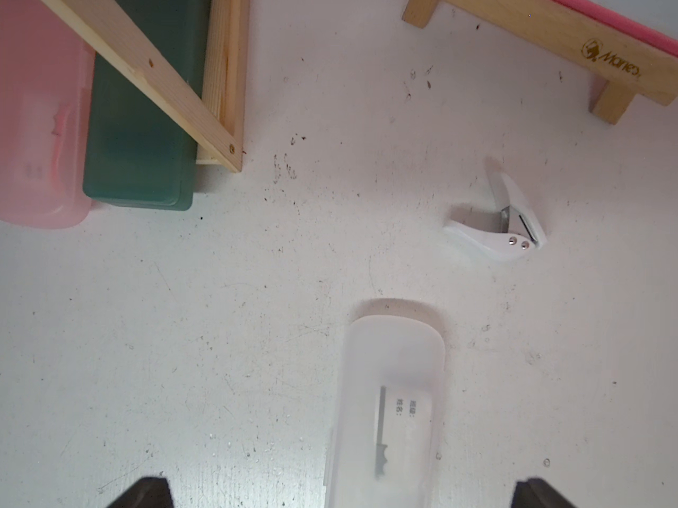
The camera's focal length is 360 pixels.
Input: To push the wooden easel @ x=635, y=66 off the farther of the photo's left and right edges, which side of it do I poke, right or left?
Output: right
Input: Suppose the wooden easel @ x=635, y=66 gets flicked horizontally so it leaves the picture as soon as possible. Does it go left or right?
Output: right
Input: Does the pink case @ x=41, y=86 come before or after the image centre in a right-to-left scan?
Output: after
